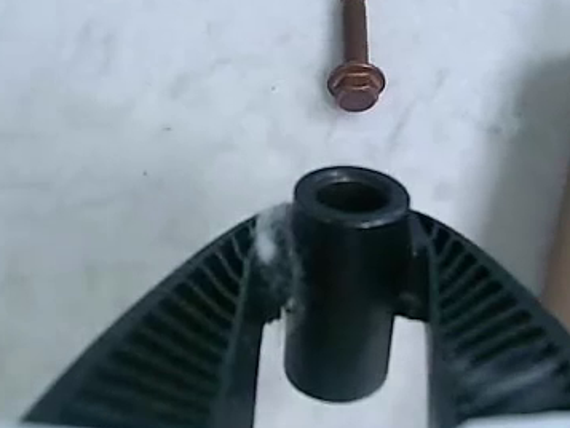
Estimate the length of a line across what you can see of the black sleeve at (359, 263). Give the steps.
Physical size ≈ 4.1 cm
Opposite edges: (353, 399), (364, 168)
Size in the image = sqrt((364 - 353)^2 + (399 - 168)^2) = 231 px
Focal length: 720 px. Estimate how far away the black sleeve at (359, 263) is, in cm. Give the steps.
Distance from the camera = focal length * physical size / size in the image = 720 * 4.1 / 231 = 12.8 cm
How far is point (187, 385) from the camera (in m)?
0.089
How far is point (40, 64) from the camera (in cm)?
26.1
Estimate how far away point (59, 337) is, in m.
0.213
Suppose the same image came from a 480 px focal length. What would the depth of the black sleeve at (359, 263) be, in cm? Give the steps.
Distance from the camera = focal length * physical size / size in the image = 480 * 4.1 / 231 = 8.5 cm
